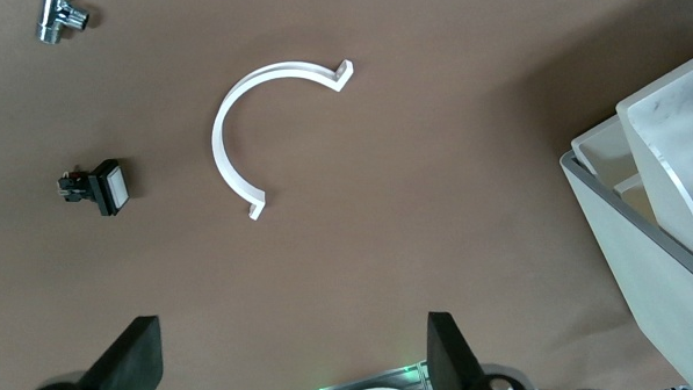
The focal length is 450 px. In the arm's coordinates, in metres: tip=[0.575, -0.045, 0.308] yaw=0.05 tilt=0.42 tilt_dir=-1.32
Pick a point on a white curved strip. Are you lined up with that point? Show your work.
White curved strip: at (307, 71)
Where the gripper would land: (283, 66)
Error right in the picture ~ 0.022 m
Error up in the picture ~ -0.004 m
Picture right, in the arm's axes = (cos(yaw), sin(yaw)) = (cos(0.05), sin(0.05)) = (0.999, 0.050)
Picture up, in the arm's axes = (-sin(yaw), cos(yaw)) = (-0.050, 0.999)
Move = error right * picture right + error up * picture up = 0.022 * (0.999, 0.050) + (-0.004) * (-0.050, 0.999) = (0.022, -0.003) m
Target = tip + move = (0.575, -0.045) + (0.022, -0.003) = (0.597, -0.048) m
Length of the move = sqrt(0.022**2 + (-0.003)**2) = 0.022 m
Lined up (within 0.02 m)? 0.022 >= 0.02, so no
